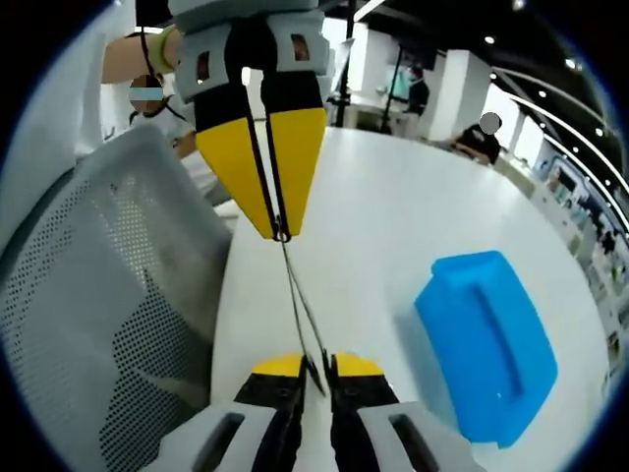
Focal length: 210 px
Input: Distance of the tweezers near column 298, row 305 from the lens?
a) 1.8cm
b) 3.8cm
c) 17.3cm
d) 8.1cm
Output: c
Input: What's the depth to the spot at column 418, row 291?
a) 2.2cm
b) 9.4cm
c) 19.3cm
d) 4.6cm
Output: c
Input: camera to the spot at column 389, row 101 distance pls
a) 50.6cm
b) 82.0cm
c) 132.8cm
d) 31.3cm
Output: c
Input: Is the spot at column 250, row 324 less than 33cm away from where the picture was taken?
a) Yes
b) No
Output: a
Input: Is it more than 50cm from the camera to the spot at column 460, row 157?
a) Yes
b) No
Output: a
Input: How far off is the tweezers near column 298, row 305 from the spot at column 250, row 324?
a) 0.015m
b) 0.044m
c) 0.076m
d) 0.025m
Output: b
